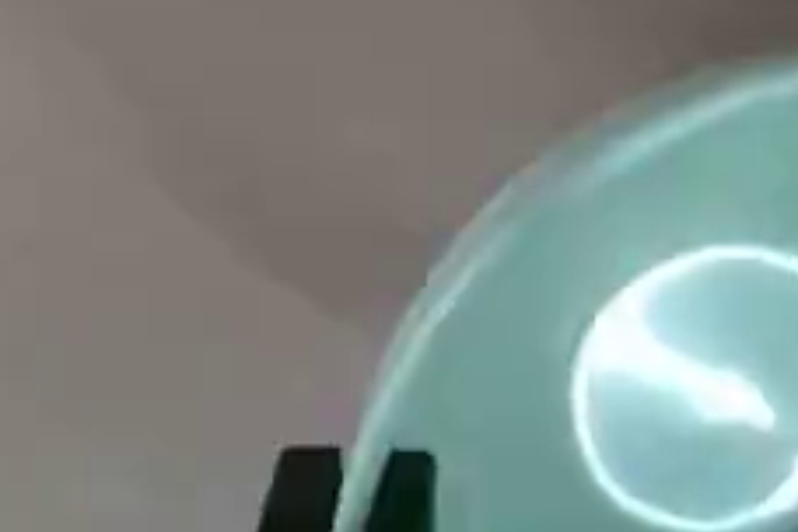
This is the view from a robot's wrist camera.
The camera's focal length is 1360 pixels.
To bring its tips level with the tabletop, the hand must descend 83 mm.
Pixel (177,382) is 0 mm above the tabletop.
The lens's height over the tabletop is 206 mm.
